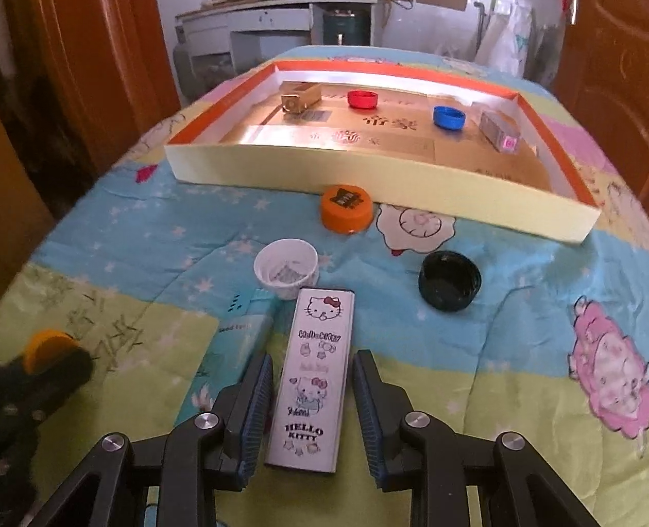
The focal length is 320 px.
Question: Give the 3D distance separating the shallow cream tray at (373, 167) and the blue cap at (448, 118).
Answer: 13.0 cm

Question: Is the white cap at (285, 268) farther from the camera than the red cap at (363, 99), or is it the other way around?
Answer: The red cap

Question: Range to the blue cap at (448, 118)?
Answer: 24.5 cm

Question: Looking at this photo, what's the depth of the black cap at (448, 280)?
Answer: 14.3 cm

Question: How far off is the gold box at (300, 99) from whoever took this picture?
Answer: 26.8 cm

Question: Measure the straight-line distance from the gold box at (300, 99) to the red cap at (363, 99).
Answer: 6.0 cm

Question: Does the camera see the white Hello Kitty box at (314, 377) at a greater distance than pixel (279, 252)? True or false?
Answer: False

